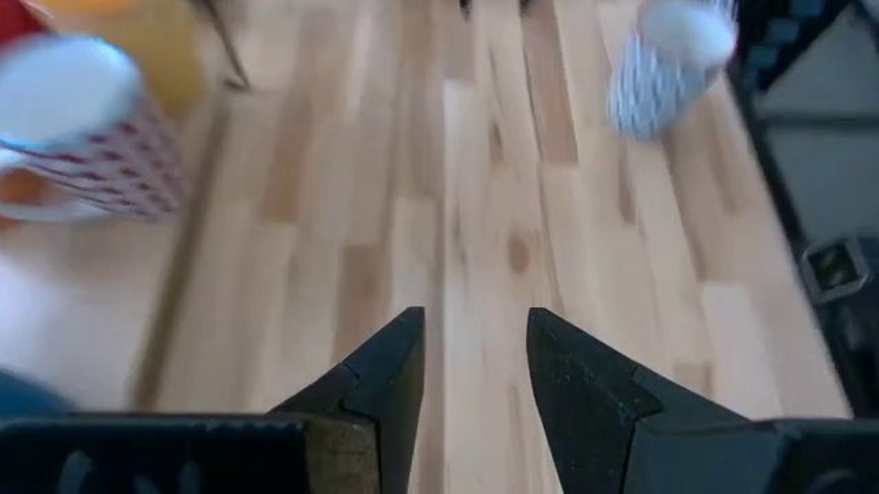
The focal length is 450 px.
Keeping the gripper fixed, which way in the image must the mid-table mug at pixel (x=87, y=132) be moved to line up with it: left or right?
Right

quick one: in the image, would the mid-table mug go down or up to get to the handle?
Down

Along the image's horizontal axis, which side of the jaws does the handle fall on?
Left

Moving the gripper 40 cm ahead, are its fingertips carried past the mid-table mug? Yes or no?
Yes

